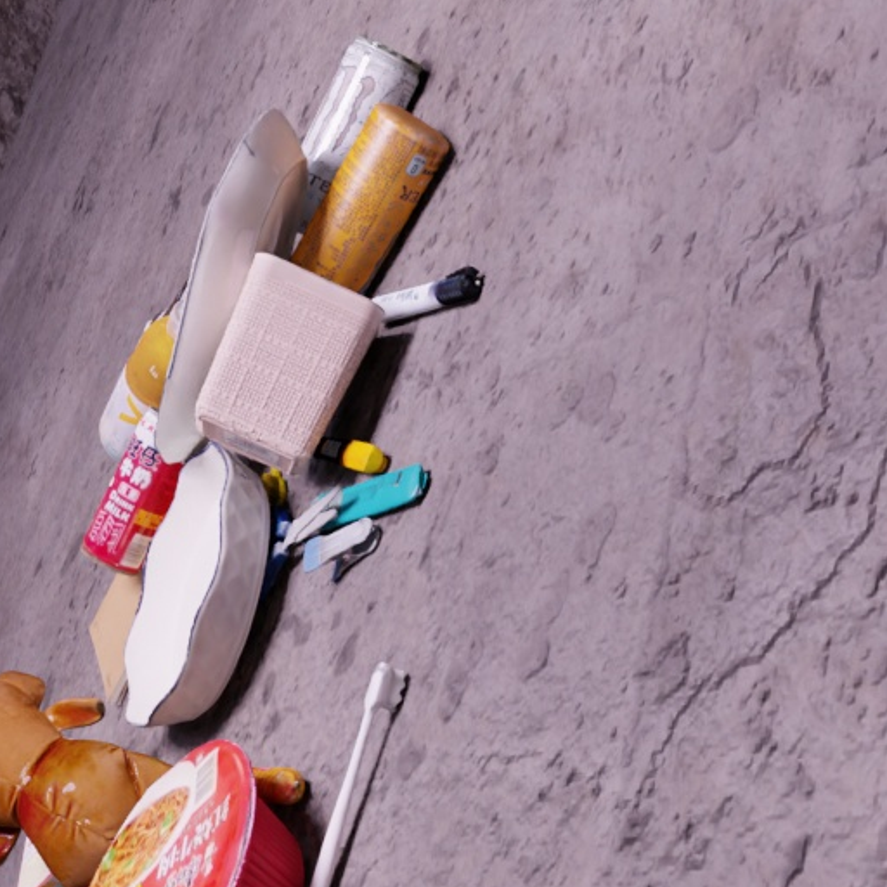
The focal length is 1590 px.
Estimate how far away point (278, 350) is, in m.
0.979
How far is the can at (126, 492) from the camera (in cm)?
130.3
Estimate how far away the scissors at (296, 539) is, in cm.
103.7
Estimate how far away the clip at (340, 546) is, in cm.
95.9
